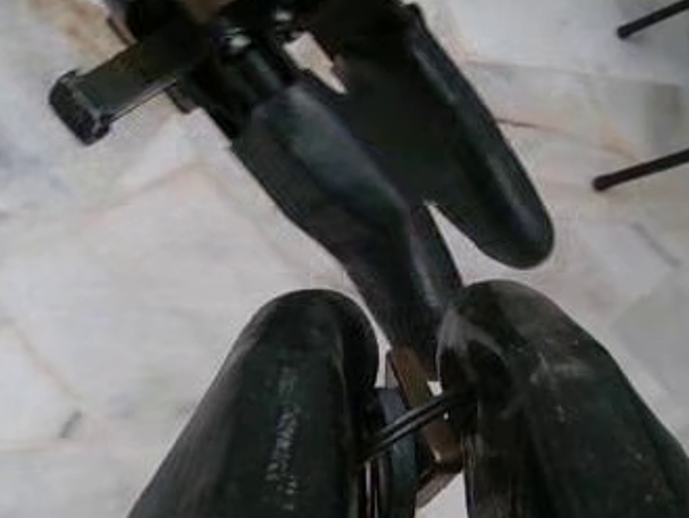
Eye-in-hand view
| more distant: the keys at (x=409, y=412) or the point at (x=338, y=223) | The point at (x=338, y=223) |
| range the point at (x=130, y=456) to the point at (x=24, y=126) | 44 centimeters |
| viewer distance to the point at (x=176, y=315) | 99 centimeters |
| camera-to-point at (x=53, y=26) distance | 116 centimeters |
